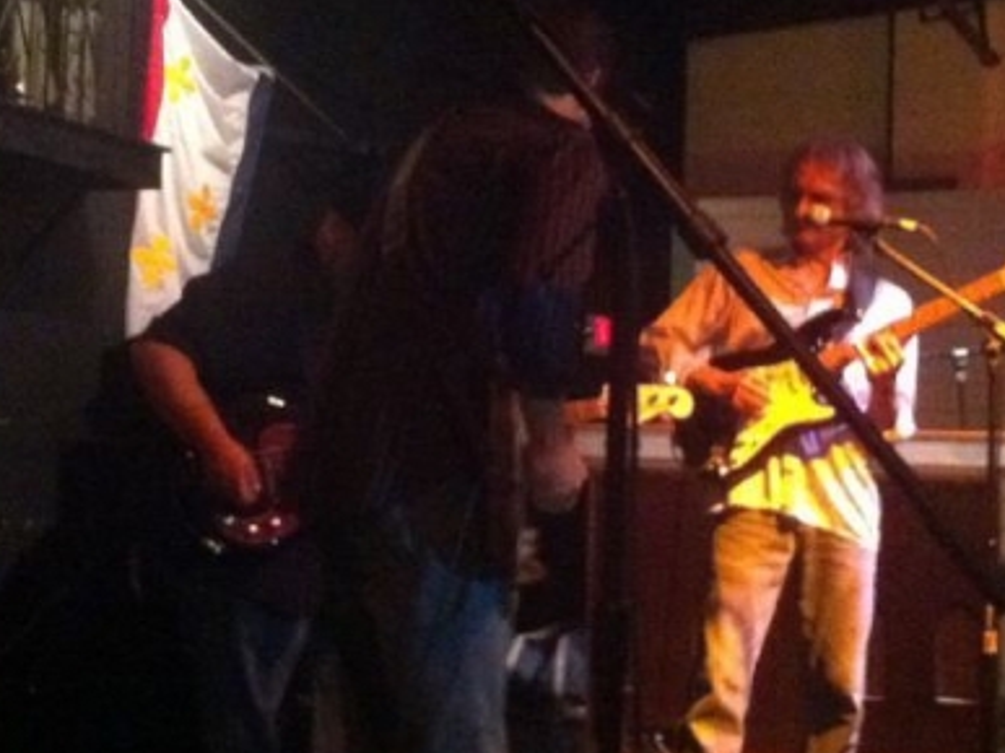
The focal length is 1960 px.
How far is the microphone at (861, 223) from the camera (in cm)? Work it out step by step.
Edges: (796, 211), (937, 234)
Actual size across the view ≈ 35.4 cm
Size in the image = √((937 − 796)² + (234 − 211)²) = 143 px
Depth = focal length × actual size ÷ size in the image = 1960 × 35.4 ÷ 143 = 485.2 cm
